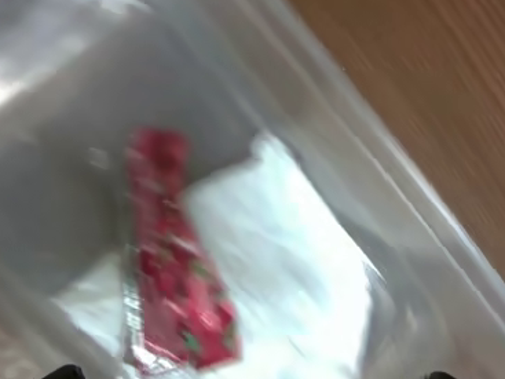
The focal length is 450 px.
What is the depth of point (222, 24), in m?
0.26
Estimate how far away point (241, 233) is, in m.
0.25
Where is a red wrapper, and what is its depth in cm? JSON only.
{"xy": [175, 265], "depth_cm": 23.9}
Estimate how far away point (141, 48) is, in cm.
25.3
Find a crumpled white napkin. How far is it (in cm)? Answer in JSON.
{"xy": [275, 279], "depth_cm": 24.9}
